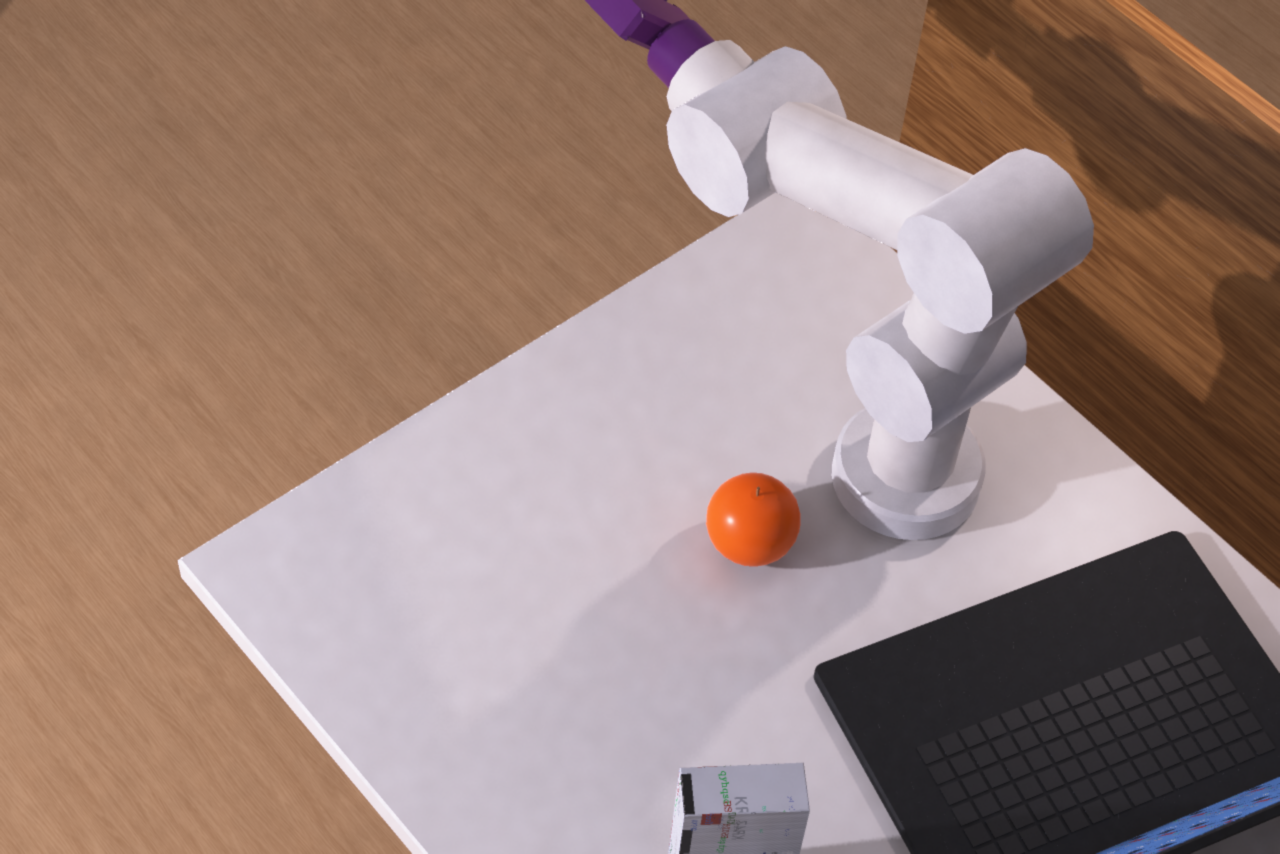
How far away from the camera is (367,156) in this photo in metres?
3.350

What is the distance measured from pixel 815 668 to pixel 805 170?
1.310ft

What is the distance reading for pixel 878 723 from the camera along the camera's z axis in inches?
70.88

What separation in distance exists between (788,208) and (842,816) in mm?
622

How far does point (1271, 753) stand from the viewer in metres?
1.801

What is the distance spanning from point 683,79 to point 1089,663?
0.570m

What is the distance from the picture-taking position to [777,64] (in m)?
1.789

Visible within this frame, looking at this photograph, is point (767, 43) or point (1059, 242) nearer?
point (1059, 242)

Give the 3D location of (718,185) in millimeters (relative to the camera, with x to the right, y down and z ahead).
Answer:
(62, -189, 1793)

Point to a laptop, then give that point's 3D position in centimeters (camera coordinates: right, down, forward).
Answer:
[1071,715], at (34.2, 22.8, 181.2)

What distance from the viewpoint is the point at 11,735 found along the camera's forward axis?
9.089 ft

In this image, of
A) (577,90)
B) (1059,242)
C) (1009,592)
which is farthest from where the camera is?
(577,90)

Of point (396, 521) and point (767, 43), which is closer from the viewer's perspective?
point (396, 521)

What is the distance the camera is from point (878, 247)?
6.911 ft

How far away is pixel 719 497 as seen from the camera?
186.2 cm

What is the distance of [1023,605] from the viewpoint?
1.871 metres

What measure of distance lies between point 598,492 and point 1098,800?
1.583 feet

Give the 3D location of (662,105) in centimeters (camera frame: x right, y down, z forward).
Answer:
(3.4, -48.3, 343.9)
